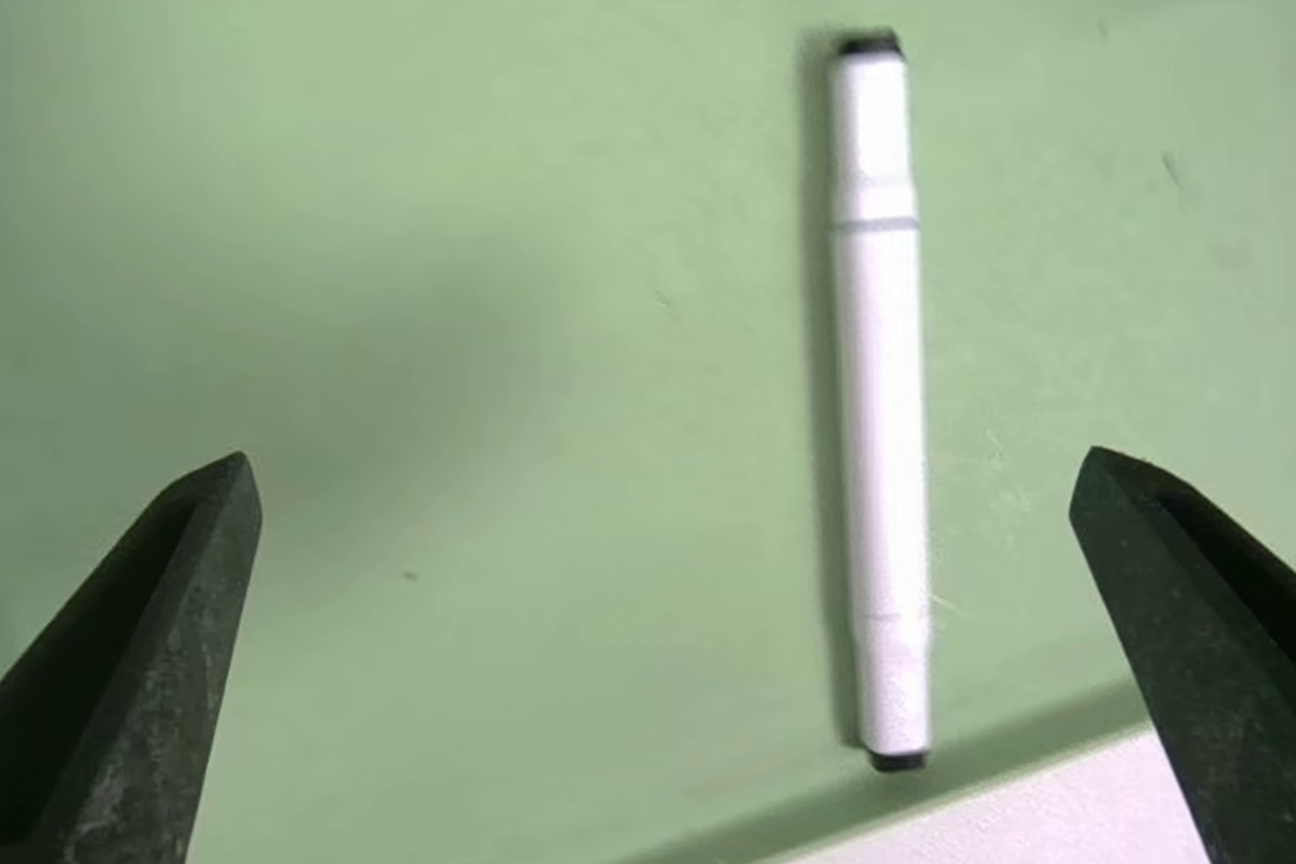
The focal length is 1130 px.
If you measured the marker with a tape, what would you get along its longest side? Report lengths in cm. Answer in a sentence.
I'd put the marker at 15.0 cm.
How wide is the marker from the gripper's point of view? Report lengths in cm. Tell me briefly.
roughly 1.7 cm
How far is the marker at (x=879, y=402) to the tray at (x=168, y=336)? Report lengths in cm. Tell me briefly.
Looks like 14.6 cm.
